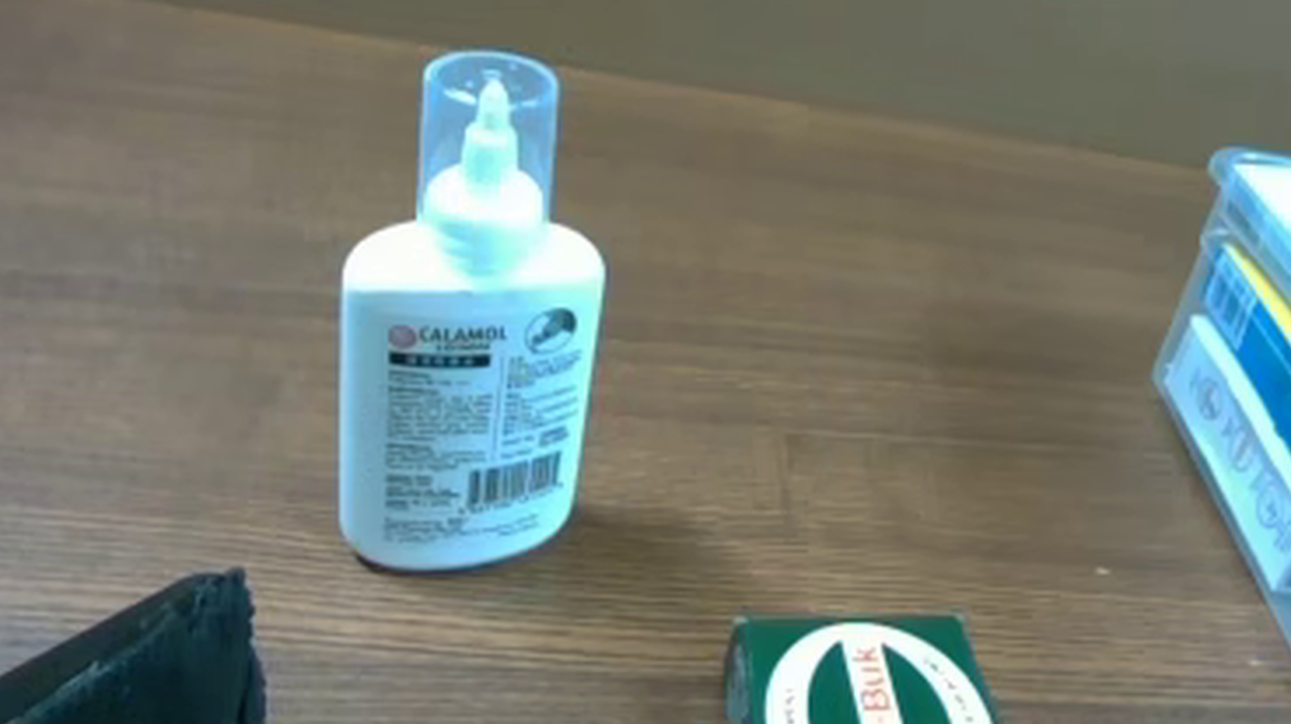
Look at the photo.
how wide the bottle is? Roughly 2.4 in.
